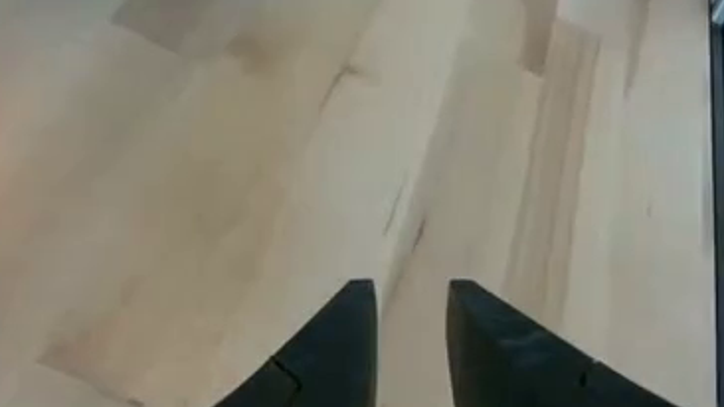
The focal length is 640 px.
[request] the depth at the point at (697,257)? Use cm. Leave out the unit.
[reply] 29.4
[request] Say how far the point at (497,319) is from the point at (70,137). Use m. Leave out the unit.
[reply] 0.178
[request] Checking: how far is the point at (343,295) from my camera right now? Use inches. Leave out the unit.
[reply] 3.9
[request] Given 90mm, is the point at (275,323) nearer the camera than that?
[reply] no
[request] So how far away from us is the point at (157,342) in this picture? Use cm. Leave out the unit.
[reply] 19.6
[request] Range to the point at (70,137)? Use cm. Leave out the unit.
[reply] 21.6
